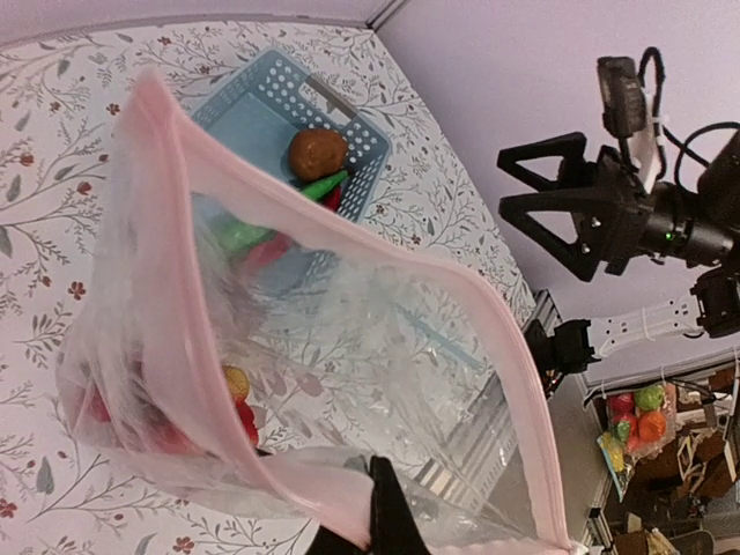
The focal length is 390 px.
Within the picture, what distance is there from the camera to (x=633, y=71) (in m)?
0.19

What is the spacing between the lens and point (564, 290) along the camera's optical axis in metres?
0.82

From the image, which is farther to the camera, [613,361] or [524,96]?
[613,361]

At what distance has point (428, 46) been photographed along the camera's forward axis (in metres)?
0.77

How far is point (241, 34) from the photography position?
1.691 feet

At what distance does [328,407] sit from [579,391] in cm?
68.7

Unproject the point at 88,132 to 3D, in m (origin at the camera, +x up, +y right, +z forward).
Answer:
(0.150, -0.297, 0.332)

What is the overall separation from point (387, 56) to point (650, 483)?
4.17 meters

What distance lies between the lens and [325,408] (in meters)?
0.42

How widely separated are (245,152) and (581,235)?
381 millimetres

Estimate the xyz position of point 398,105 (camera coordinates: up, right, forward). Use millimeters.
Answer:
(318, 61, 707)

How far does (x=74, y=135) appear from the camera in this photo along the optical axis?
32.1 centimetres

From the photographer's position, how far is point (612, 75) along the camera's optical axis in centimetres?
19.6

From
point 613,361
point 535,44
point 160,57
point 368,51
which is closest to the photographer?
point 160,57

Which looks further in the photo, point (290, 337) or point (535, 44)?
point (535, 44)

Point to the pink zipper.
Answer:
[382,249]

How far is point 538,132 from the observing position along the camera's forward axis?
2.314 ft

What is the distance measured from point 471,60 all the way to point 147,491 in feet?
2.89
